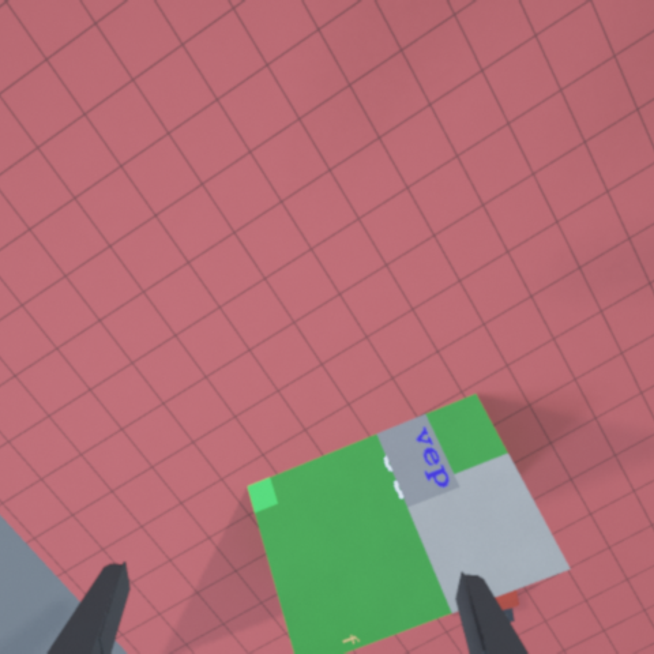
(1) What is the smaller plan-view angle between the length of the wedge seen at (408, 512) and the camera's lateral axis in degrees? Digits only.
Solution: 23
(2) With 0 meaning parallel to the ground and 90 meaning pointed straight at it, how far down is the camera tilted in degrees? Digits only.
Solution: 72
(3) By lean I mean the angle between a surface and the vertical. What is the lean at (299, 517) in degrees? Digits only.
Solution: 42
